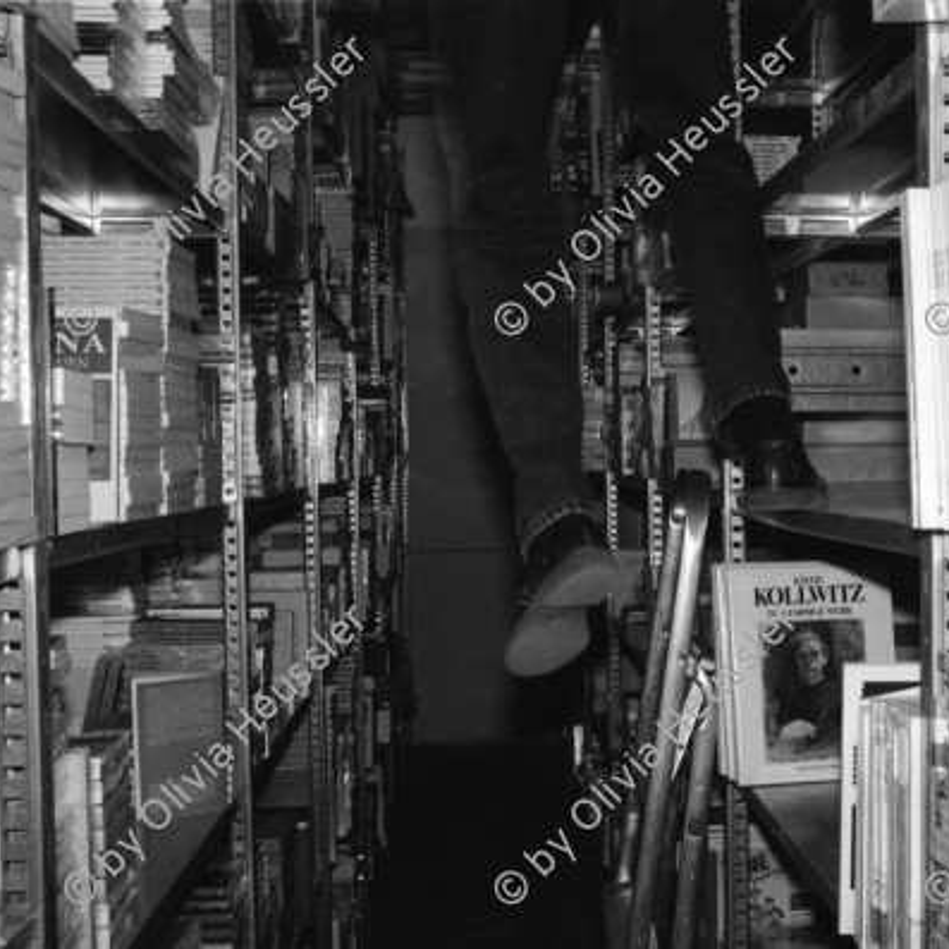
**length the stack of books at 137,364 please
Use m.**
0.27

**Checking: how far is the stack of books at 137,364 from my camera right now? Use m.**
1.47

